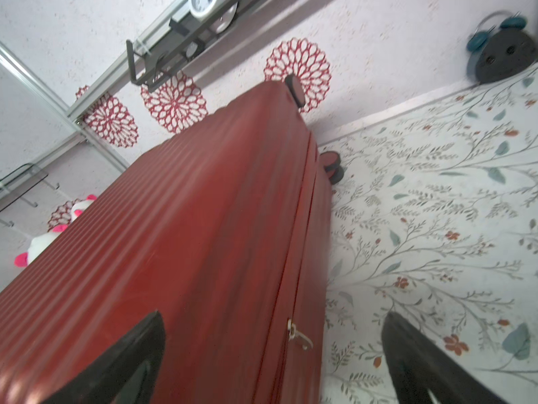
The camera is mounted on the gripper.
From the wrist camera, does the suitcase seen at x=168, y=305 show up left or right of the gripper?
left
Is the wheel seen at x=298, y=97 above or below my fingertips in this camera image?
above
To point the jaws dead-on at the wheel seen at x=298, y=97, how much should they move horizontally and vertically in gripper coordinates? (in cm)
3.8 right, then 5.9 up
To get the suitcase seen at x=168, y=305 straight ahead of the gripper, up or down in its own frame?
down
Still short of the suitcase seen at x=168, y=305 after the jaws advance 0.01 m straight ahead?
yes
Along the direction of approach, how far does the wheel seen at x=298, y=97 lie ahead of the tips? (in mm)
356
